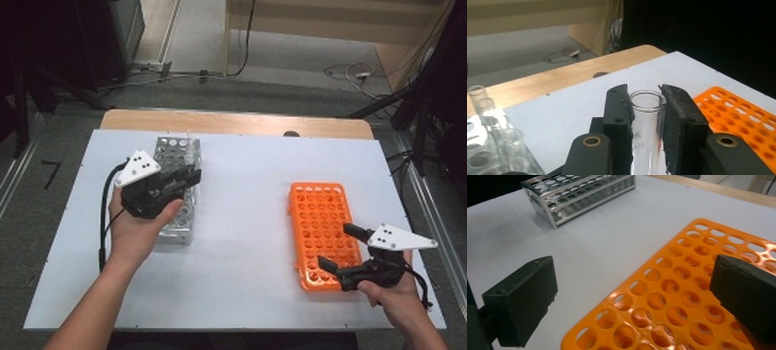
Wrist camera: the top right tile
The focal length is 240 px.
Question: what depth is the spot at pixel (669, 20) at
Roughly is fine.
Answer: 1.4 m, roughly.

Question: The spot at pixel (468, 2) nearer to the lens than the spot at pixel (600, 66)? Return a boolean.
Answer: False

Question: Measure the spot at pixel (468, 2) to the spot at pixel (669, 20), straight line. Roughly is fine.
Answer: I get 1.1 m.

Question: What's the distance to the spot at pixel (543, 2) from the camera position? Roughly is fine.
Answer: About 1.6 m.

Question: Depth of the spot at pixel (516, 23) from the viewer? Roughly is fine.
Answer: Close to 1.5 m.

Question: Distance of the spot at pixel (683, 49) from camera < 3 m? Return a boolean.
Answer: True

